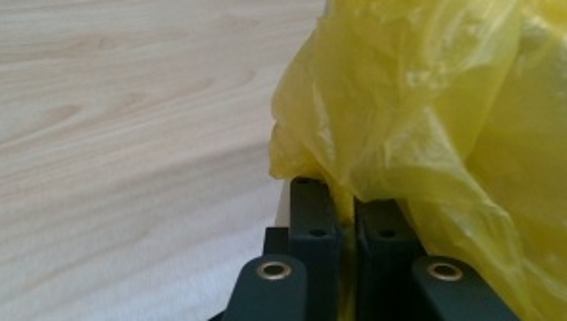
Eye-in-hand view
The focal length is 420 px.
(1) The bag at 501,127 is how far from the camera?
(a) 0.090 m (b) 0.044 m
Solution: (a)
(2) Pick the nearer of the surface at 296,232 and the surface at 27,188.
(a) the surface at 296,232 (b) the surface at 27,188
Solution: (a)
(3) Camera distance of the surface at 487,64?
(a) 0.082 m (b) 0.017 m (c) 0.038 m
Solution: (a)
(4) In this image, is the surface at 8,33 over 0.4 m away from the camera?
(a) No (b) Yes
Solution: (a)
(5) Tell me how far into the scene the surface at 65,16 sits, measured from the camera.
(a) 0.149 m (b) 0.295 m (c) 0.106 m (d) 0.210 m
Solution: (b)
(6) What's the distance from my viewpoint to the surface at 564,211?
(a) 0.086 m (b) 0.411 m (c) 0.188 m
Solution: (a)
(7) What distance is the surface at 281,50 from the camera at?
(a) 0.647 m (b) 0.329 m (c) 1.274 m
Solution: (b)
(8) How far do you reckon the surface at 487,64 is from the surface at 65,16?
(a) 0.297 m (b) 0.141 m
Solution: (a)
